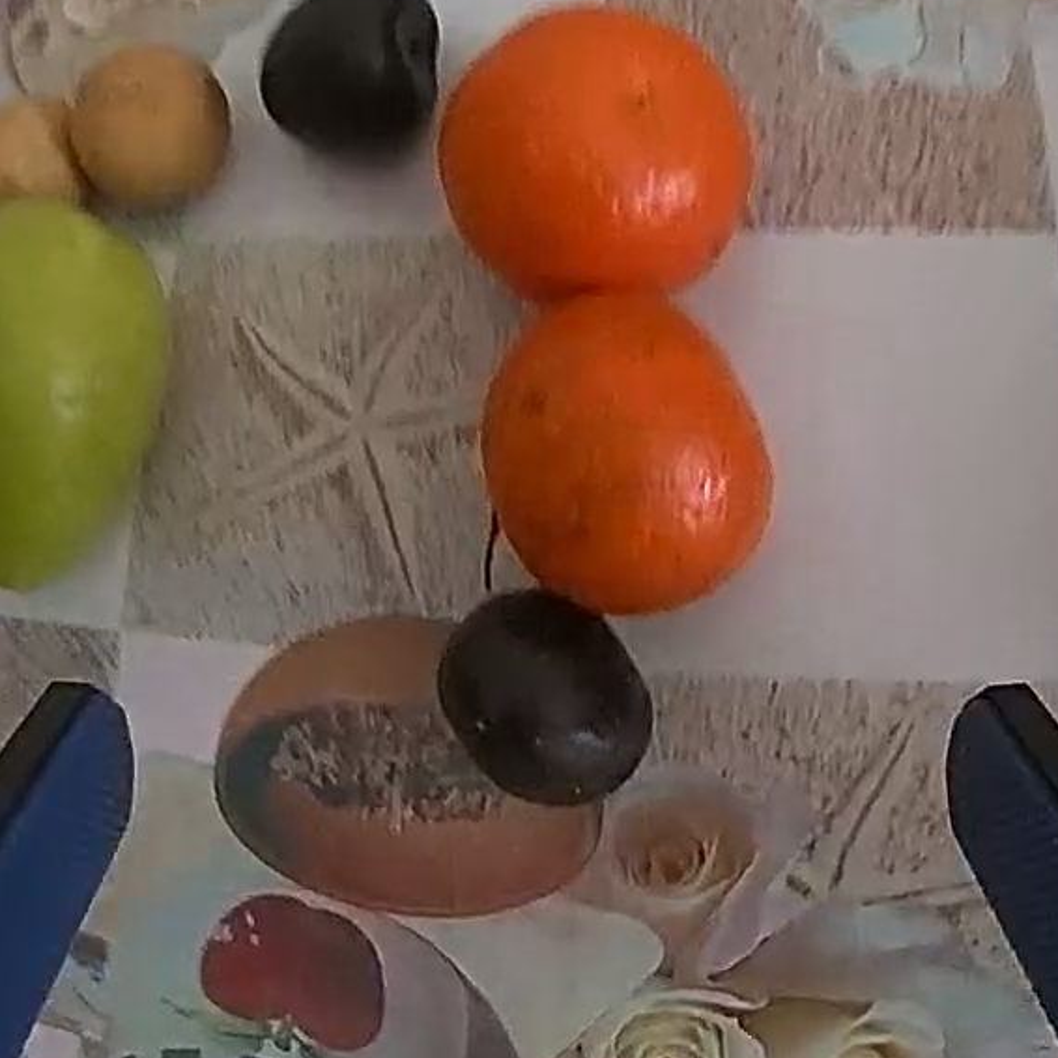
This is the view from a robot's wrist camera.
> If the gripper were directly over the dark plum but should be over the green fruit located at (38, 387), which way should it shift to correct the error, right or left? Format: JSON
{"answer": "left"}
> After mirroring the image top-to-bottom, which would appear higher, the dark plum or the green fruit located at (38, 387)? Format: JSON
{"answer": "the dark plum"}
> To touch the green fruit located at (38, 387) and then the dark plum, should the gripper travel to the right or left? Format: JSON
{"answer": "right"}
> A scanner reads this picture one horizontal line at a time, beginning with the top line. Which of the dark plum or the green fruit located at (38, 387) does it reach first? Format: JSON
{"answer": "the green fruit"}
